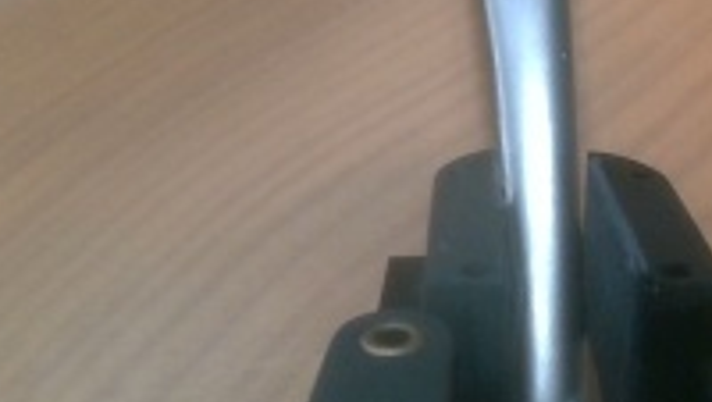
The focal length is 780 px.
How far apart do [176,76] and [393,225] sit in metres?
0.04

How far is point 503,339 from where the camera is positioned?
2.97 inches

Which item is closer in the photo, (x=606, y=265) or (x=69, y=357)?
(x=606, y=265)

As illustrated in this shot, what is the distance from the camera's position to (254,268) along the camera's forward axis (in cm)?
11.9

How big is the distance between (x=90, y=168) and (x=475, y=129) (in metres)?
0.06

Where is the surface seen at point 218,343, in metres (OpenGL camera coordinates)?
(-0.019, -0.020, -0.116)

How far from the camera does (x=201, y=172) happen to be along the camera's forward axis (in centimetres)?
12.3

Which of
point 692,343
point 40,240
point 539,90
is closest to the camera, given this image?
point 692,343

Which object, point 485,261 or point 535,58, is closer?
point 485,261

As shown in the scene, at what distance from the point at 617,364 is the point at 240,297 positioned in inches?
2.34

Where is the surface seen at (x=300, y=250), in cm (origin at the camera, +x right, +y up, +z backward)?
(-0.8, -0.7, -11.9)

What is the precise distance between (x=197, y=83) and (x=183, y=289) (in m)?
0.03

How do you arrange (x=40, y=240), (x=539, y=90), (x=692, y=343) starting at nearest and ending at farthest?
(x=692, y=343)
(x=539, y=90)
(x=40, y=240)

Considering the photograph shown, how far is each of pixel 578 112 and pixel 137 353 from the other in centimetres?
7.3

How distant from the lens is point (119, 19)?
130 millimetres

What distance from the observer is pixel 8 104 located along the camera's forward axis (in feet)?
0.42

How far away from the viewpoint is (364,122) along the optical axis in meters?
0.12

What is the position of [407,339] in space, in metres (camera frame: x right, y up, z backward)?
(0.005, -0.013, -0.072)

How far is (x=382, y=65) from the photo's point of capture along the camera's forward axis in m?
0.13

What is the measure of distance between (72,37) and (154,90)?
16mm

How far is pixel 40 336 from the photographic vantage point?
0.12 meters

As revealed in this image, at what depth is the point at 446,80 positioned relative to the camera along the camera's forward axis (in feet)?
0.41

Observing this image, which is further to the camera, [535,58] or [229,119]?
[229,119]
